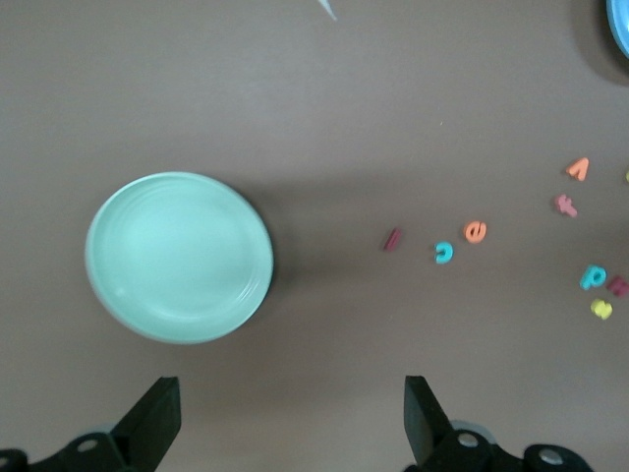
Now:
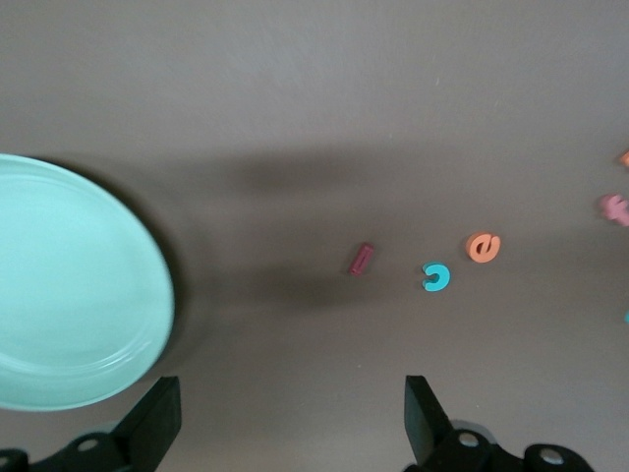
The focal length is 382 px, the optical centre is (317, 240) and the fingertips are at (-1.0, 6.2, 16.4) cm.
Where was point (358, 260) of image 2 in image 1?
[391, 241]
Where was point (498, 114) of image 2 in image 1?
[481, 143]
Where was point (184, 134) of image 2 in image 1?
[283, 159]
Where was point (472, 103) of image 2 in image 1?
[464, 137]
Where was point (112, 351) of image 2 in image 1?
[225, 304]
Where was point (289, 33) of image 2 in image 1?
[348, 96]
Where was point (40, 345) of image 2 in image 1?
[180, 299]
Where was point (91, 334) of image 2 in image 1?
[213, 292]
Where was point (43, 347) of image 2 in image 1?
[182, 300]
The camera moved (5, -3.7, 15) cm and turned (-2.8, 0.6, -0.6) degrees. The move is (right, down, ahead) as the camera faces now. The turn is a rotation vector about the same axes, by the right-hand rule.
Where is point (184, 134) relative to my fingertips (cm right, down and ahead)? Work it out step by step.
Same point in image 1: (283, 159)
Lens distortion: small
With the camera's turn undone = (283, 159) rotated by (2.8, -0.6, 0.6) degrees = (280, 139)
Disparity in x = 280 - 184 = 96 px
Pixels from centre = 280 - 317 = -37 px
Depth = (focal length × move right - pixels from centre × move ahead) / disparity = (382 × 5 - (-37) × 15) / 96 = (1910 - (-555)) / 96 = 2465 / 96 = 25.7 cm
Right of the camera = (x - centre x) × depth / focal length = (184 - 317) × 25.7 / 382 = -8.9 cm
Down from the camera = (y - centre y) × depth / focal length = (134 - 240) × 25.7 / 382 = -7.1 cm
From the fingertips = (right, down, depth) - fingertips = (-8.9, -7.1, 25.7) - (-1.0, 6.2, 16.4) = (-7.9, -13.3, 9.3) cm
Is that point where the fingertips would close? no
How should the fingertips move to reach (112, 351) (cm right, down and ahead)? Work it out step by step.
Same point in image 1: (225, 304)
Lens distortion: small
With the camera's turn undone = (225, 304) rotated by (2.8, -0.6, 0.6) degrees = (221, 284)
Disparity in x = 221 - 112 = 109 px
Pixels from centre = 221 - 317 = -96 px
Depth = (focal length × move right - pixels from centre × move ahead) / disparity = (382 × 5 - (-96) × 15) / 109 = (1910 - (-1440)) / 109 = 3350 / 109 = 30.7 cm
Right of the camera ≈ -16.7 cm
Down from the camera ≈ 9.0 cm
From the fingertips = (right, down, depth) - fingertips = (-16.7, 9.0, 30.7) - (-1.0, 6.2, 16.4) = (-15.7, 2.8, 14.3) cm
Is that point where the fingertips would close? no
